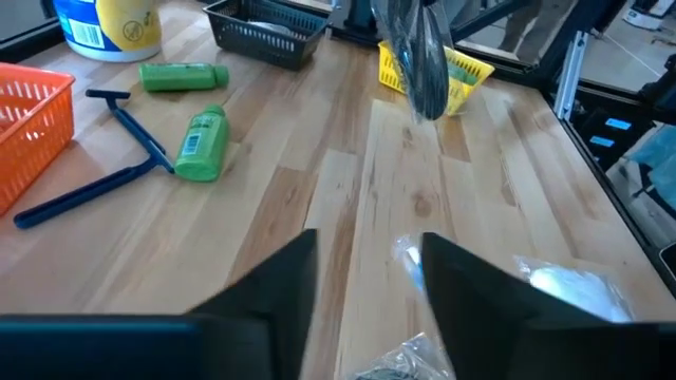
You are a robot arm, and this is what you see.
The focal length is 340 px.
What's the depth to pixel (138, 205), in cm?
27.9 centimeters

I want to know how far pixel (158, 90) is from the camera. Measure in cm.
39.9 centimeters

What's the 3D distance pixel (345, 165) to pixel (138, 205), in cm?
19.9 centimeters

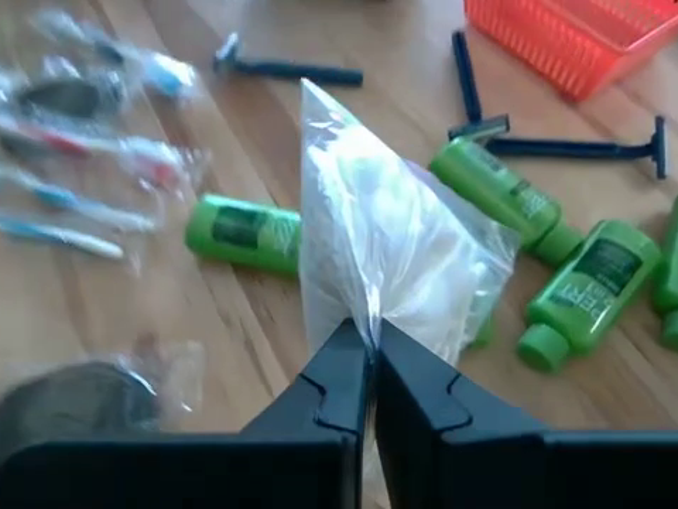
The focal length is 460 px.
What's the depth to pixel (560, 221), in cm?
26.5 centimeters

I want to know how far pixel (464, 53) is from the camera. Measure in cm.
35.3 centimeters

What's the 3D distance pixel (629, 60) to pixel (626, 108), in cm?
3.7 centimeters

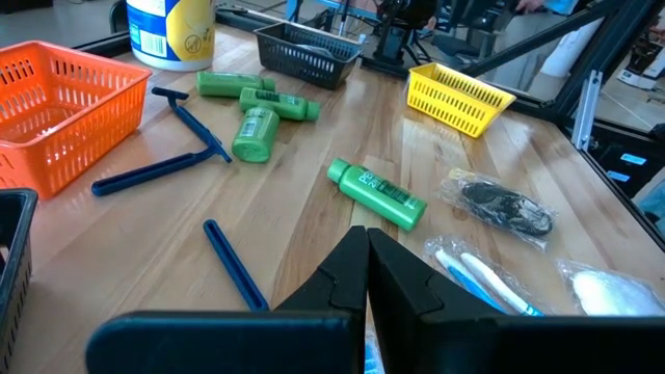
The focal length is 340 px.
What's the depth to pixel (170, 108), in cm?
38.8 centimeters

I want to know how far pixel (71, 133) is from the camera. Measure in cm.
24.2 centimeters

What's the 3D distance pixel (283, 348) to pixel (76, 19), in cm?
434.2 centimeters

